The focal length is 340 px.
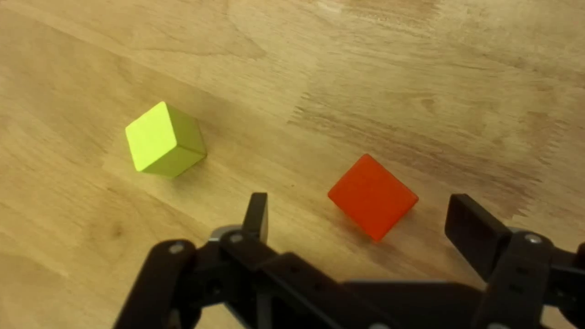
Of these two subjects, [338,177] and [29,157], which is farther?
[29,157]

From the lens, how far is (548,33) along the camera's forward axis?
17.8cm

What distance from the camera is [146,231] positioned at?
0.712ft

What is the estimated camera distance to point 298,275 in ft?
0.29

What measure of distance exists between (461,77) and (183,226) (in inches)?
7.33

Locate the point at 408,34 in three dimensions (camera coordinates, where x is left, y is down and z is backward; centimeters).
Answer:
(-6.7, -7.7, -19.5)

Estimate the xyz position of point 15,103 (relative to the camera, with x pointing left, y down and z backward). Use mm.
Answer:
(214, -48, -258)

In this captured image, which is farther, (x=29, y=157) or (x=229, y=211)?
(x=29, y=157)

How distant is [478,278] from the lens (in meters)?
0.17

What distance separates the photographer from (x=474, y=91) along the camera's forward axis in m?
0.18

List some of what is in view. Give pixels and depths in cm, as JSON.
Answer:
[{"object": "red block", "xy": [373, 198], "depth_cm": 15.6}]

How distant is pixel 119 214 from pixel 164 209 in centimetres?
3.4

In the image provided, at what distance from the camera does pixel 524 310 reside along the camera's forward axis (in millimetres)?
75

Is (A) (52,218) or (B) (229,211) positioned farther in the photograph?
(A) (52,218)

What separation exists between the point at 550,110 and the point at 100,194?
27.4cm

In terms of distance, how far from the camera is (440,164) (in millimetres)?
182

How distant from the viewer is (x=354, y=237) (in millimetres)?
187

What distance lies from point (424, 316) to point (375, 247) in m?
0.10
